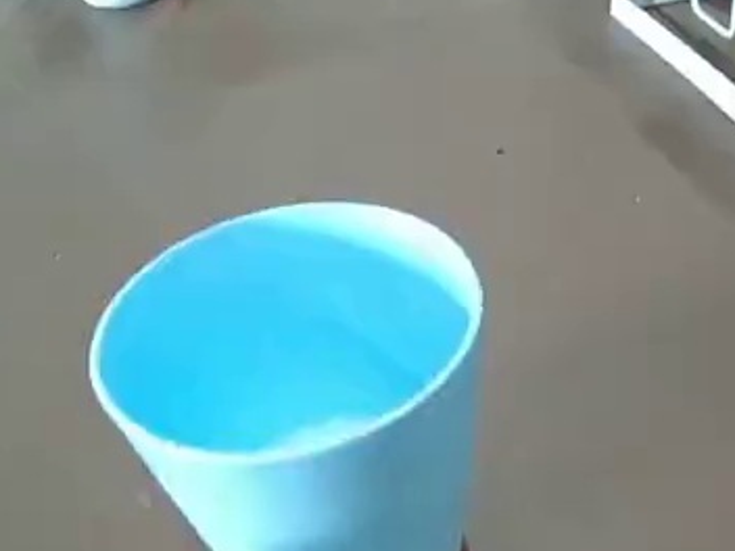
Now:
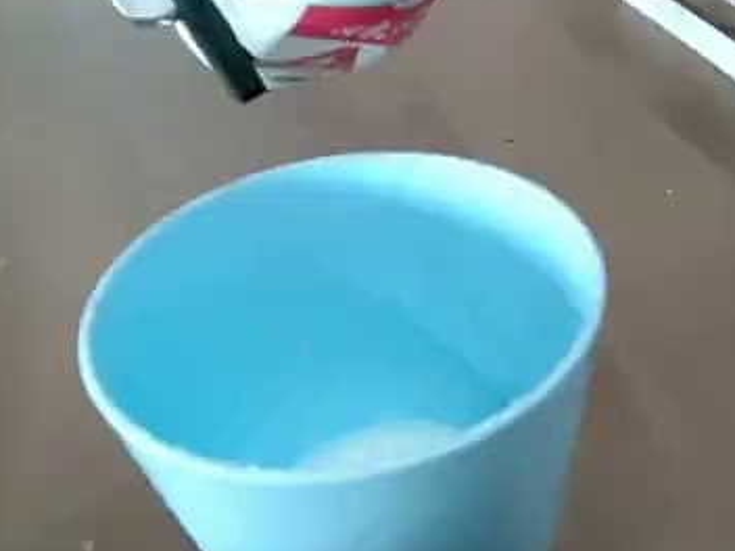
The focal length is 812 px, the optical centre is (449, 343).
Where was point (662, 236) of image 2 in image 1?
[627, 239]
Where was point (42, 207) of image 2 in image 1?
[87, 206]
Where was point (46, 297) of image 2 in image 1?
[95, 286]
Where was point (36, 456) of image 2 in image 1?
[93, 420]
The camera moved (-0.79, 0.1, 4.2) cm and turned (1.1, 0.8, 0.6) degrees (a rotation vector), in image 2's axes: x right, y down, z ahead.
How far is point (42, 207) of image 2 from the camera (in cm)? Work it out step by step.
In image 1: (87, 206)
Lens distortion: small
With the camera's turn undone = (87, 206) rotated by (-1.1, -0.8, -0.6) degrees = (73, 225)
Shift in x = 73 − 42 = 31 px
Pixels from centre = 73 − 449 = -376 px
Depth = (focal length × move right − pixels from centre × move ahead) / shift = (812 × (-0.79) − (-376) × 4.2) / 31 = (-641.48 − (-1579.2)) / 31 = 937.72 / 31 = 30.2 cm
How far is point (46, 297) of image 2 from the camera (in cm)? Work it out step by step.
In image 1: (95, 286)
Lens distortion: small
With the camera's turn undone = (95, 286) rotated by (-1.1, -0.8, -0.6) degrees = (81, 305)
Shift in x = 81 − 46 = 35 px
Pixels from centre = 81 − 449 = -368 px
Depth = (focal length × move right − pixels from centre × move ahead) / shift = (812 × (-0.79) − (-368) × 4.2) / 35 = (-641.48 − (-1545.6)) / 35 = 904.12 / 35 = 25.8 cm
